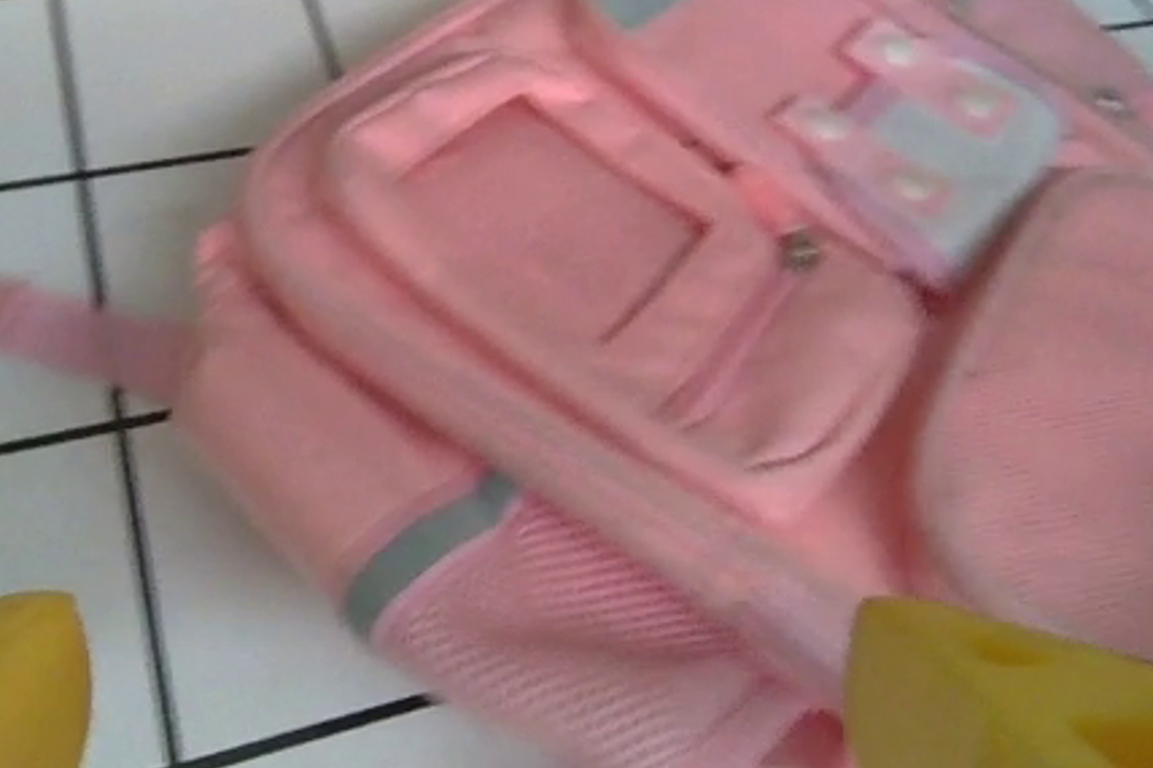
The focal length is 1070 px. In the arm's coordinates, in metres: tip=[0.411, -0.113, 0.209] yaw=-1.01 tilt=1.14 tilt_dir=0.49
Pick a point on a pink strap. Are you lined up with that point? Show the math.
Pink strap: at (55, 330)
Spot straight below the gripper: below the picture
Offset right in the picture ≈ -0.100 m
Offset up in the picture ≈ 0.161 m
Picture right, in the arm's axes = (cos(yaw), sin(yaw)) = (cos(-1.01), sin(-1.01)) = (0.532, -0.847)
Picture up, in the arm's axes = (-sin(yaw), cos(yaw)) = (0.847, 0.532)
Move = offset right * picture right + offset up * picture up = -0.100 * (0.532, -0.847) + 0.161 * (0.847, 0.532) = (0.083, 0.170) m
Target = tip + move = (0.411, -0.113) + (0.083, 0.170) = (0.494, 0.057) m
Distance to move = sqrt(0.083^2 + 0.170^2) = 0.189 m
Lined up (within 0.02 m)? 0.189 >= 0.02, so no
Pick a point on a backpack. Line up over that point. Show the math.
Backpack: at (761, 270)
Spot straight below the gripper: below the picture
Offset right in the picture ≈ 0.111 m
Offset up in the picture ≈ 0.164 m
Picture right, in the arm's axes = (cos(yaw), sin(yaw)) = (cos(-1.01), sin(-1.01)) = (0.532, -0.847)
Picture up, in the arm's axes = (-sin(yaw), cos(yaw)) = (0.847, 0.532)
Move = offset right * picture right + offset up * picture up = 0.111 * (0.532, -0.847) + 0.164 * (0.847, 0.532) = (0.198, -0.007) m
Target = tip + move = (0.411, -0.113) + (0.198, -0.007) = (0.609, -0.120) m
Distance to move = sqrt(0.198^2 + (-0.007)^2) = 0.198 m
Lined up to begin with (within 0.02 m)? 0.198 >= 0.02, so no
